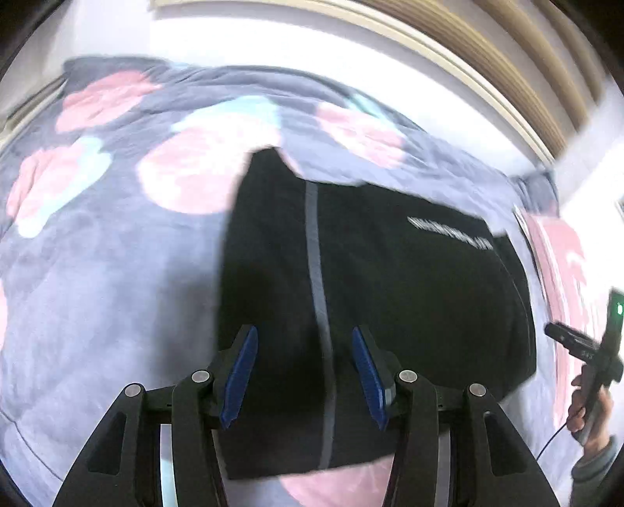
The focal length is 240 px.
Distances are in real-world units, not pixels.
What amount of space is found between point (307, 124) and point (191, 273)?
0.351 m

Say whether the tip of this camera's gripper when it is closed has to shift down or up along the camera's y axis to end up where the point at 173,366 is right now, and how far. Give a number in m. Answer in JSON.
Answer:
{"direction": "down", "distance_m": 0.056}

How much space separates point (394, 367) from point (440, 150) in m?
0.639

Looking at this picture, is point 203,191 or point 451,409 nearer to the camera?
point 451,409

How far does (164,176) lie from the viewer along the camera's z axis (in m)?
0.267

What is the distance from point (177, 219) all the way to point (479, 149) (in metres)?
0.874

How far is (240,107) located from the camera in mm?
372

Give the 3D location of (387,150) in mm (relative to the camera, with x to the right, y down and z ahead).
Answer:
(172, -246, 456)

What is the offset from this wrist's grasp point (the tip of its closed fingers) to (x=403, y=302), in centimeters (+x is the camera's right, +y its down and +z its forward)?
(7.9, -0.4, 5.5)

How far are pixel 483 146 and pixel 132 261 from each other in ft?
3.108

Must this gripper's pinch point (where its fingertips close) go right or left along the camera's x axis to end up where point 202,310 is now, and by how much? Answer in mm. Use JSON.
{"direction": "left", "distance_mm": 99}

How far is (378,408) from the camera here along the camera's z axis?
0.221ft

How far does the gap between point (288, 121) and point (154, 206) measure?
0.945 feet

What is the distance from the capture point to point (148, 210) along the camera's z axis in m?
0.240

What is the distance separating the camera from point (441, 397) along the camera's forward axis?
0.216 ft

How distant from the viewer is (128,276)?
0.204m

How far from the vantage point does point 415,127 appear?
1.774ft

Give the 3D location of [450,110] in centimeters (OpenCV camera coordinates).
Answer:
(41.7, -45.1, 50.2)

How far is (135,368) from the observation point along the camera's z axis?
0.169 meters

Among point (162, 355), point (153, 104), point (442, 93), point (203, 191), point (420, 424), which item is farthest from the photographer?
point (442, 93)

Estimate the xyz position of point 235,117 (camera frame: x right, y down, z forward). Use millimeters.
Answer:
(-128, -261, 355)

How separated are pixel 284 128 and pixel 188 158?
0.182 meters

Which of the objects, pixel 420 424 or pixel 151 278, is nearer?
pixel 420 424

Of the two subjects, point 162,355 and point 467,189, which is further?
point 467,189

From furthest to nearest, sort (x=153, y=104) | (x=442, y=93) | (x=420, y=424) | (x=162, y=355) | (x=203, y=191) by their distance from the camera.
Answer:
(x=442, y=93) > (x=153, y=104) > (x=203, y=191) > (x=162, y=355) > (x=420, y=424)

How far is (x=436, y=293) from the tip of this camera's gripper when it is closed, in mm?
138

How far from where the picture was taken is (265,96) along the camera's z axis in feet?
1.333
